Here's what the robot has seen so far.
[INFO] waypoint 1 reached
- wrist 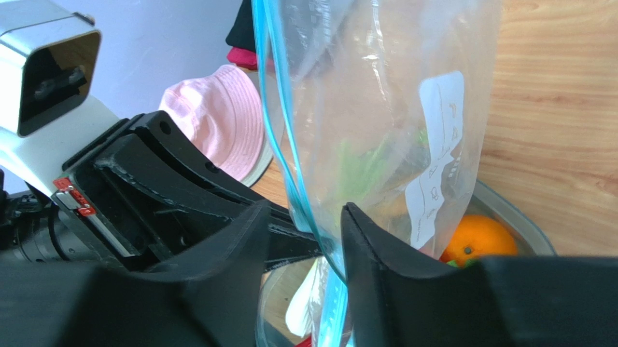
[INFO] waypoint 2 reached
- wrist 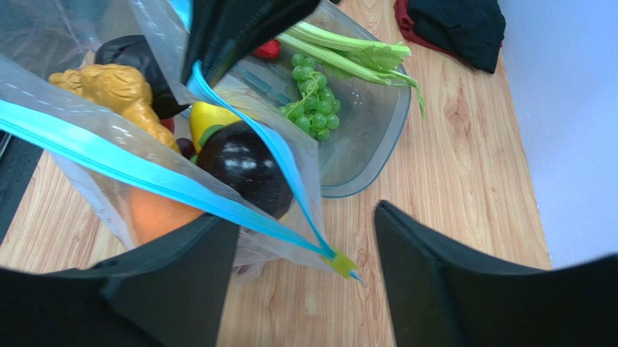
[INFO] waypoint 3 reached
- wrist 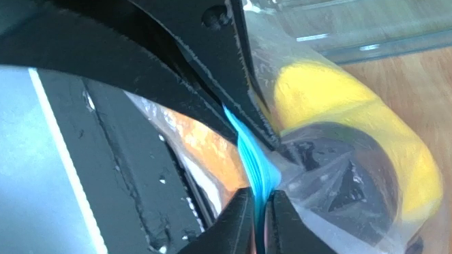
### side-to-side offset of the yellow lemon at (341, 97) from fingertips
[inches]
1.6 to the right

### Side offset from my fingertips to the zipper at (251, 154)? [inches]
0.1 to the left

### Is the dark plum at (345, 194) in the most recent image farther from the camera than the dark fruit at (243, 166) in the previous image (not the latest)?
yes

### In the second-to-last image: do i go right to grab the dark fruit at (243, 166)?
no

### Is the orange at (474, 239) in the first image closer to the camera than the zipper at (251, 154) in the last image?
no

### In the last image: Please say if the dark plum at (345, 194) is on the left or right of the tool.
right

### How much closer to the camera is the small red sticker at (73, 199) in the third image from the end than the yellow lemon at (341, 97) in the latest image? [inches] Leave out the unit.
3.3

